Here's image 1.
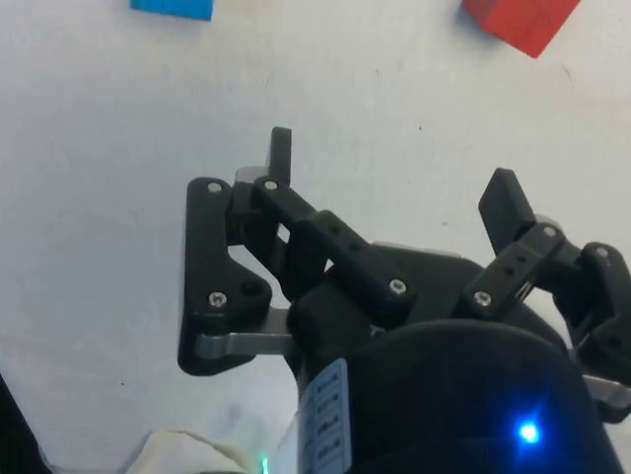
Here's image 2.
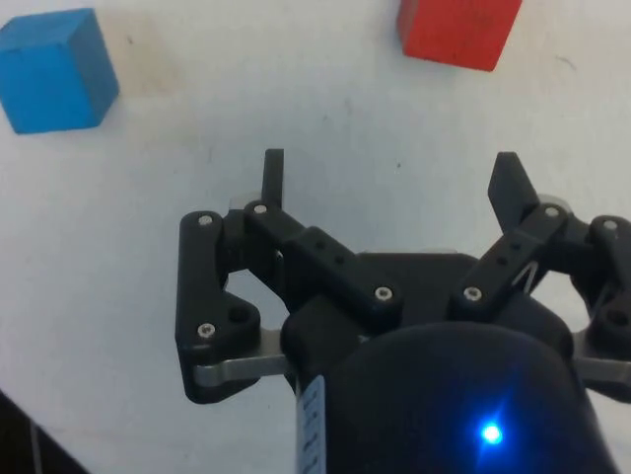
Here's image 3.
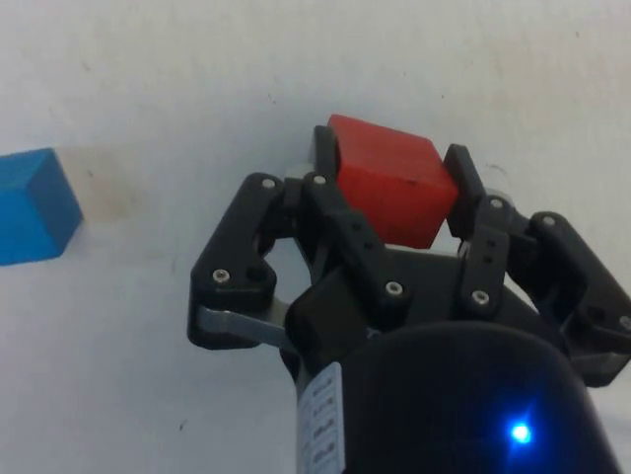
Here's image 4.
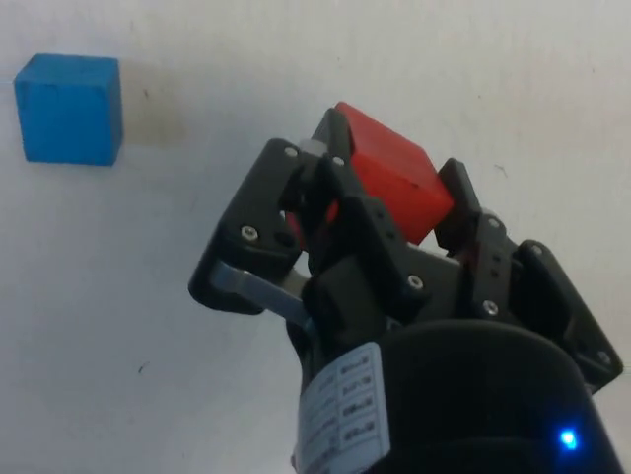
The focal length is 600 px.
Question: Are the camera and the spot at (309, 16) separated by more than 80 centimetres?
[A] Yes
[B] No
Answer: B

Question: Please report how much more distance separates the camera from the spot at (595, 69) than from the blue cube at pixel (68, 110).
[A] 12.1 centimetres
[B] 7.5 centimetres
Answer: B

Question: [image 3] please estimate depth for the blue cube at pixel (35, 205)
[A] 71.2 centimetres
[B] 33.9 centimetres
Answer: B

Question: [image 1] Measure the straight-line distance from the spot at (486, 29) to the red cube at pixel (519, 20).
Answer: 2.1 centimetres

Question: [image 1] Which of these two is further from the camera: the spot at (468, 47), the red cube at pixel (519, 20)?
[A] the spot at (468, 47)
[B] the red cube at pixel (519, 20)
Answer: A

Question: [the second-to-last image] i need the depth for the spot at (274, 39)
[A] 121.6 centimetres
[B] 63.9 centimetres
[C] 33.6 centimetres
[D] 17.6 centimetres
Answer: C

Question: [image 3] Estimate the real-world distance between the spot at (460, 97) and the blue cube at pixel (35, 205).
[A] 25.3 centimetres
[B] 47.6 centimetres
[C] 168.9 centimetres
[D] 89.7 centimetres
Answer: A

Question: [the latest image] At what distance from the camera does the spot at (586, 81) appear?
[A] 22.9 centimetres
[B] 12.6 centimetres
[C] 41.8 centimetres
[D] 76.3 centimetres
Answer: C

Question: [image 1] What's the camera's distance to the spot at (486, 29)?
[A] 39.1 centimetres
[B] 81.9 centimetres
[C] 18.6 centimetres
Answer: A

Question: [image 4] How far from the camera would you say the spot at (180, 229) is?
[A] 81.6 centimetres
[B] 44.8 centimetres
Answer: B

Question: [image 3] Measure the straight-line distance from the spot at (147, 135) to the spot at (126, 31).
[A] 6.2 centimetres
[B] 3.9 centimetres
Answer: A

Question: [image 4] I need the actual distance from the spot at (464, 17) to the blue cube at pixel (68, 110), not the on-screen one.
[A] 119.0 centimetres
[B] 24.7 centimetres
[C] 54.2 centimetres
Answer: B

